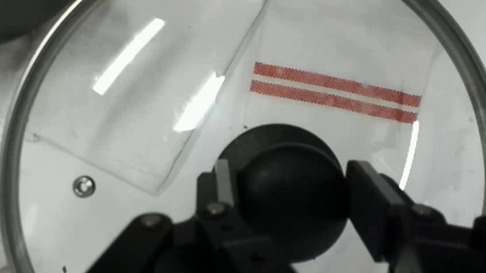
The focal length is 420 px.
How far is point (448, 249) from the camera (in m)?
0.101
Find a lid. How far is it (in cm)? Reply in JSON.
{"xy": [248, 31], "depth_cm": 33.5}
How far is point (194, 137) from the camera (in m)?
0.343
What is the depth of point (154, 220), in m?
0.116
